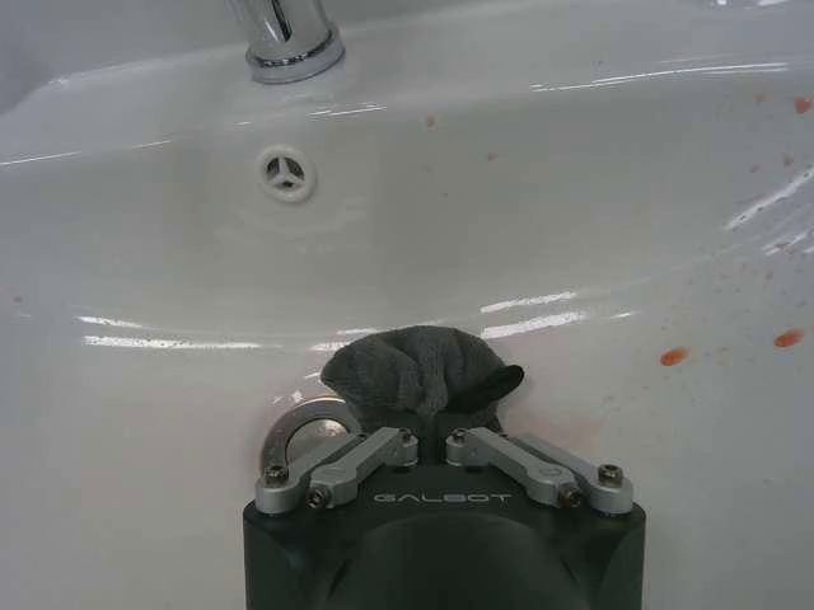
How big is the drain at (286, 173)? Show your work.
True size: about 2.6 cm
Edge pixels: (286, 146), (286, 201)
Size in pixels = 201 - 146 = 55 px
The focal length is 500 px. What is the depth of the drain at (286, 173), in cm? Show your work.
Depth = focal length * true size / size in pixels = 500 * 2.6 / 55 = 23.6 cm
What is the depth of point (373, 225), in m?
0.242
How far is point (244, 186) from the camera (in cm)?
23.8
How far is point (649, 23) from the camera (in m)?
0.213
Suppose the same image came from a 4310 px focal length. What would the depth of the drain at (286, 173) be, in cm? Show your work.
Depth = focal length * true size / size in pixels = 4310 * 2.6 / 55 = 203.7 cm
